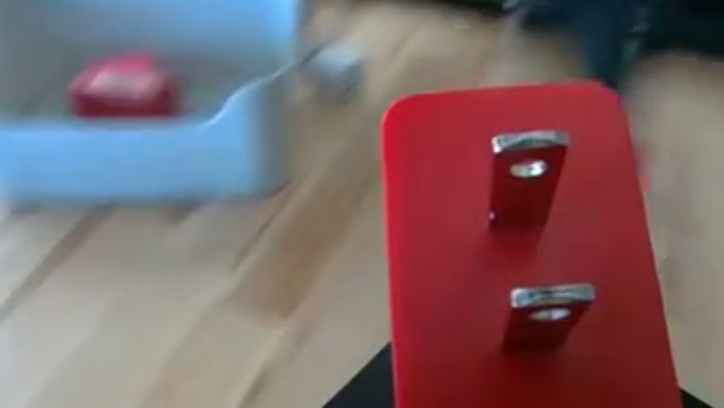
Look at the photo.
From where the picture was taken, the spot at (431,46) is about 60 cm away.
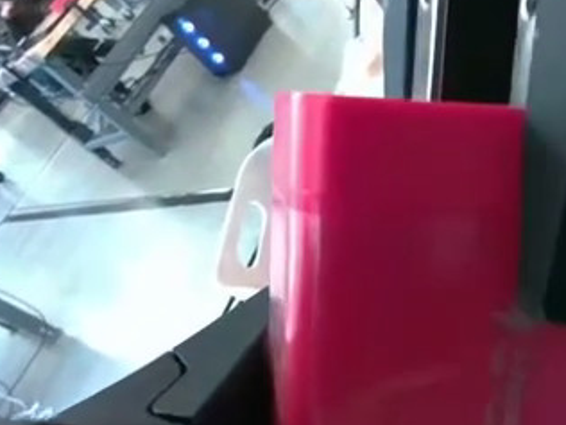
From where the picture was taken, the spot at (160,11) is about 362 cm away.
